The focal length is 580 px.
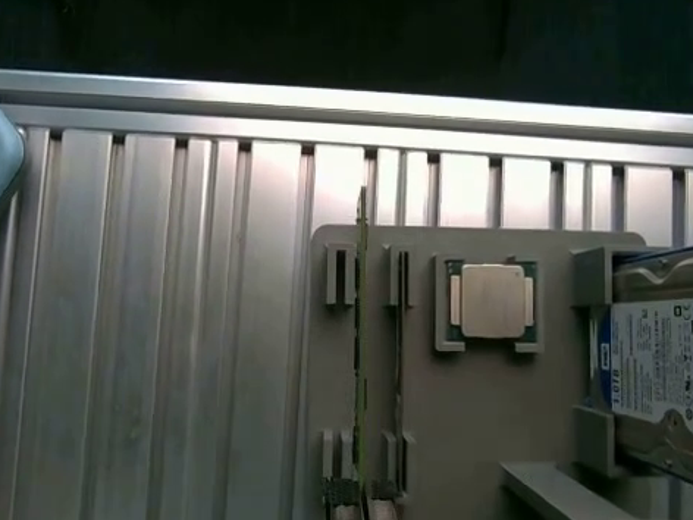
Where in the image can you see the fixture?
(480,422)

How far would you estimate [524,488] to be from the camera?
310mm

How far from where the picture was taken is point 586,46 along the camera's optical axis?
131.0 cm

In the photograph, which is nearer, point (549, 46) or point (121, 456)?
point (121, 456)

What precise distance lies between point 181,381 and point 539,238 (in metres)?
0.237

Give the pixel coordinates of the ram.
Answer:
[364,362]

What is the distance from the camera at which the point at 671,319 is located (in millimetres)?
269

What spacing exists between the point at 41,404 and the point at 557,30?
131.3 cm

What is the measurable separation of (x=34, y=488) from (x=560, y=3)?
138.5 cm

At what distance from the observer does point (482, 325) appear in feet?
1.107

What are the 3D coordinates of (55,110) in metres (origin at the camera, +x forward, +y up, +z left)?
(0.361, 0.094, 0.184)

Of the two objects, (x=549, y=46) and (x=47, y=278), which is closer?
(x=47, y=278)

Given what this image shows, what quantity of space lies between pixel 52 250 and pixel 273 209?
5.49 inches

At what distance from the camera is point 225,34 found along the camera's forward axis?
4.114 feet

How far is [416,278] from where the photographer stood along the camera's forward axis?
35.0cm

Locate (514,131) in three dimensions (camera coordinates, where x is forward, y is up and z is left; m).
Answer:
(0.380, 0.083, -0.109)

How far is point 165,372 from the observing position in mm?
346

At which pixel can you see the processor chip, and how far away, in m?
(495, 300), 0.339 m

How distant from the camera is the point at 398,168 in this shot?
1.215 feet

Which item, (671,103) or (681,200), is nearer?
(681,200)
